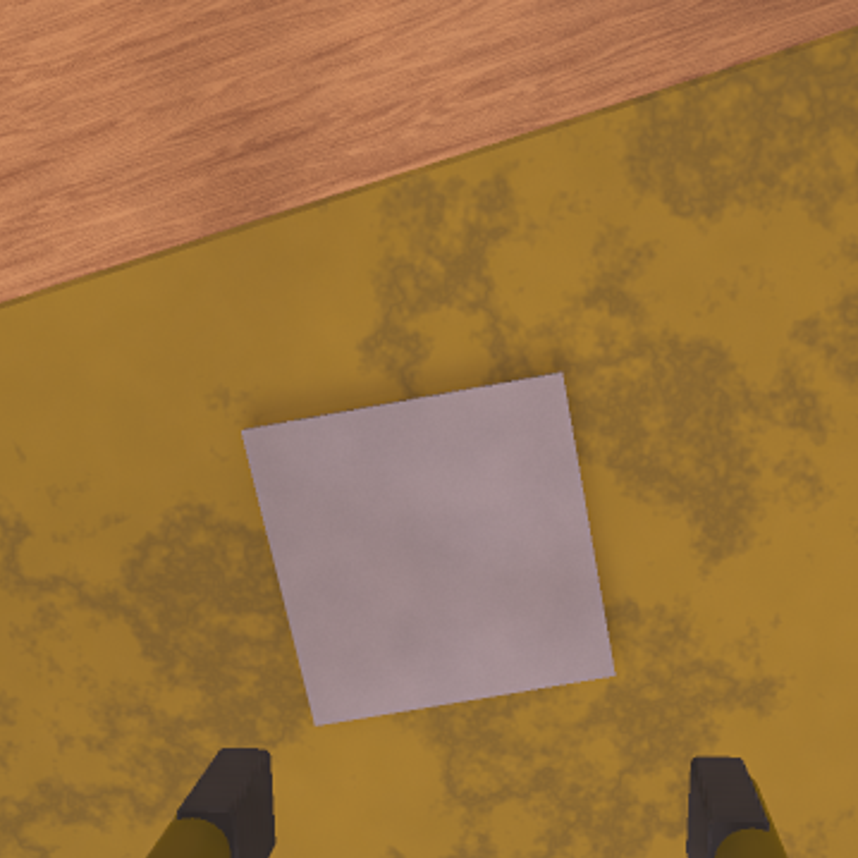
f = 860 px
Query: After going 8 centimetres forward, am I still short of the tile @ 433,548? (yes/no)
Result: Yes.
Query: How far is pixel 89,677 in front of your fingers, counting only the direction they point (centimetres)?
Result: ~11.4 centimetres.
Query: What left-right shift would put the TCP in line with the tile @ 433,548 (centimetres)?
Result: Left: 2.2 centimetres.
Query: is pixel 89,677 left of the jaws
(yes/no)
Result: Yes.
